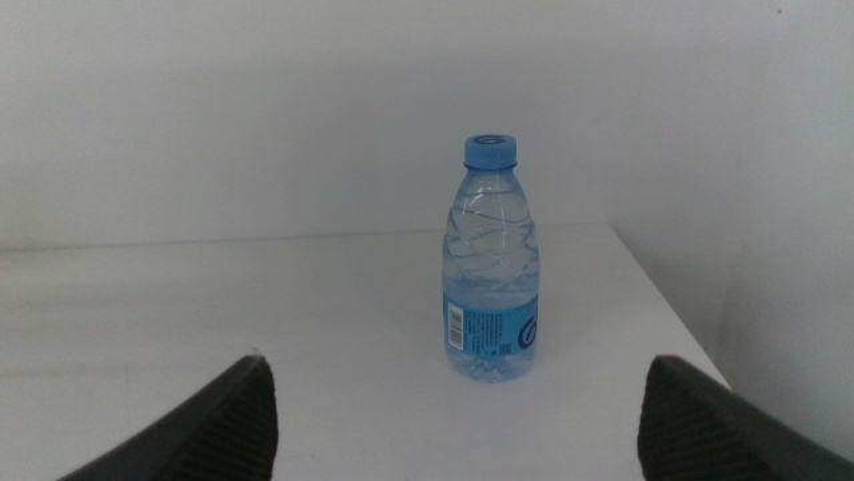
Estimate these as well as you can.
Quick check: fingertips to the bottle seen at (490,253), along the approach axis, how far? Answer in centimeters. 26.1 cm ahead.
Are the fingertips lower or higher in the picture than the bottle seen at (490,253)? In the picture, the fingertips appear lower than the bottle seen at (490,253).
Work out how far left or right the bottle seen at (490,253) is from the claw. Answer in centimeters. 3.3 cm right.
